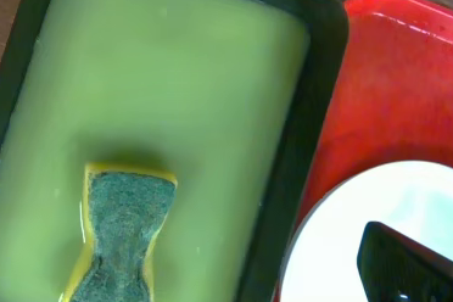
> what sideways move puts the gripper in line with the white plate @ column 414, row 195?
right 18.2 cm
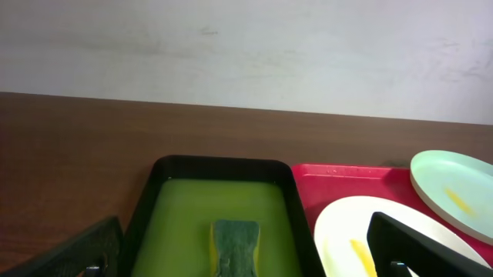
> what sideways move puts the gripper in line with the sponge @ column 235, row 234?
left 1.2 cm
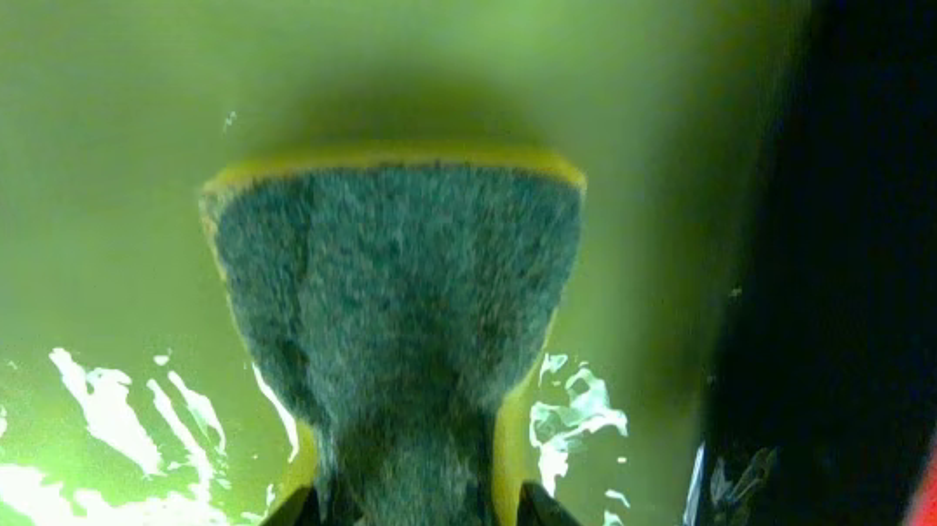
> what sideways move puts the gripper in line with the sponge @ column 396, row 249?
left 0.3 cm
